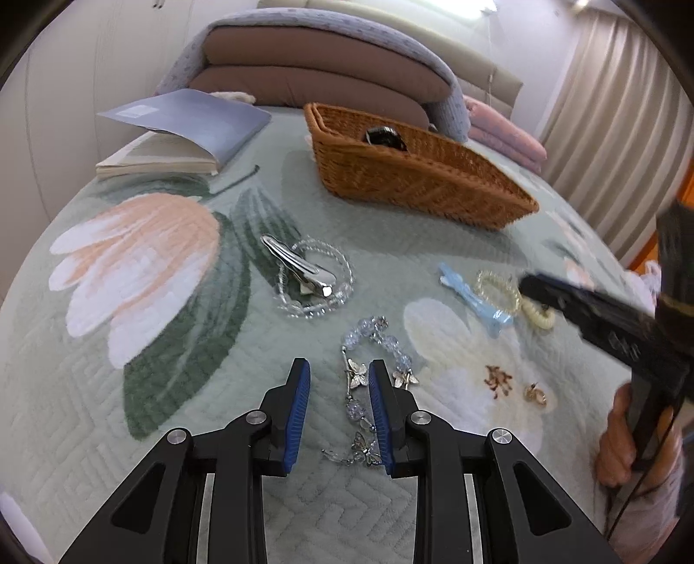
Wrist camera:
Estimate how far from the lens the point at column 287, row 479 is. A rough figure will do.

about 9 cm

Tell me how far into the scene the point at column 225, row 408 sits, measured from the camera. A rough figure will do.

about 11 cm

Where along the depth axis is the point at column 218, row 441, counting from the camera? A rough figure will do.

about 7 cm

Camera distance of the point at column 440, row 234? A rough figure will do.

about 25 cm

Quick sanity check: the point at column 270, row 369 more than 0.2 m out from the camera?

no

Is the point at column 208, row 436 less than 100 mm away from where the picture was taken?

yes

